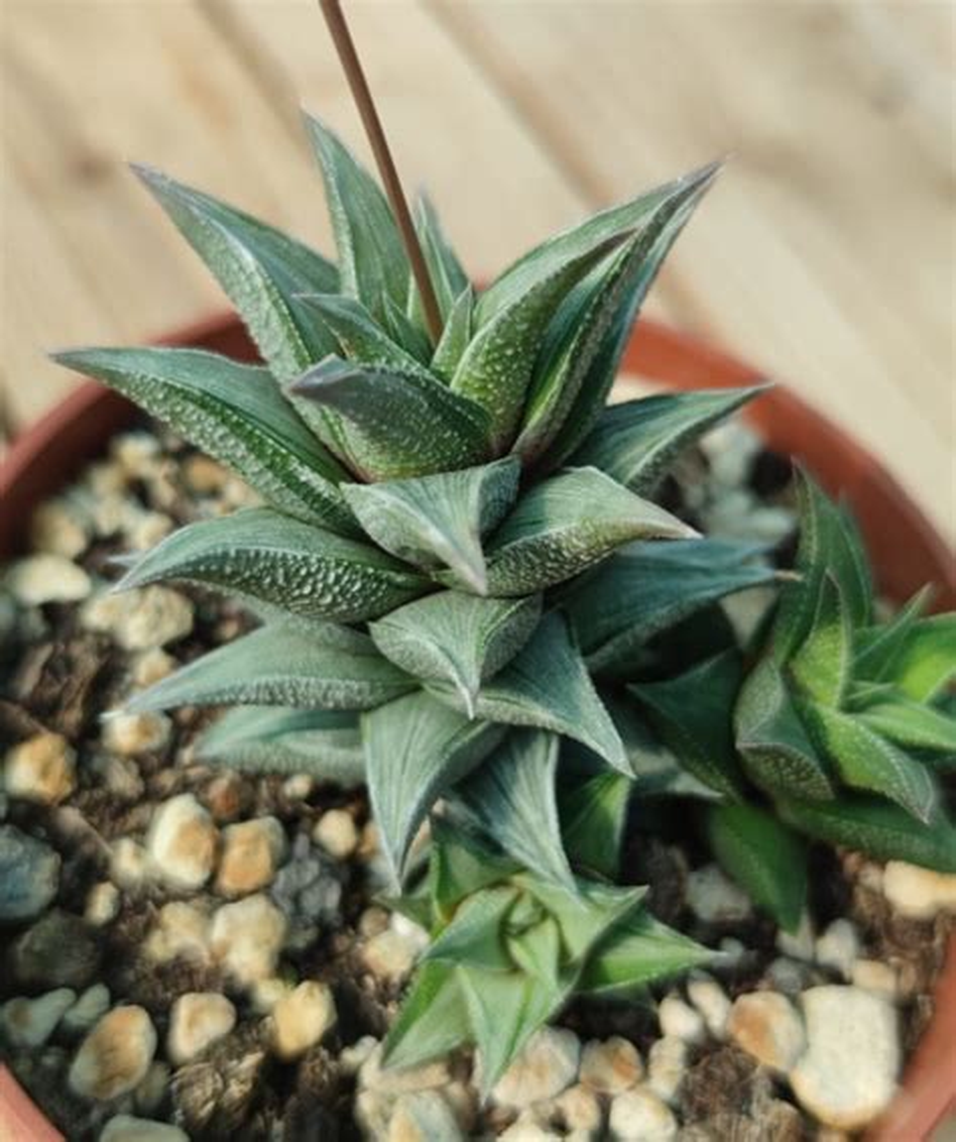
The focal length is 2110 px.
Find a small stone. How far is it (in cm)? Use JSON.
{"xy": [140, 616], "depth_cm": 20.6}
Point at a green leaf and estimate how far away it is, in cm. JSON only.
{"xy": [279, 565], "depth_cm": 15.8}
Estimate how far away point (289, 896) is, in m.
0.19
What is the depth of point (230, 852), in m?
0.19
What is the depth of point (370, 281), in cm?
16.9
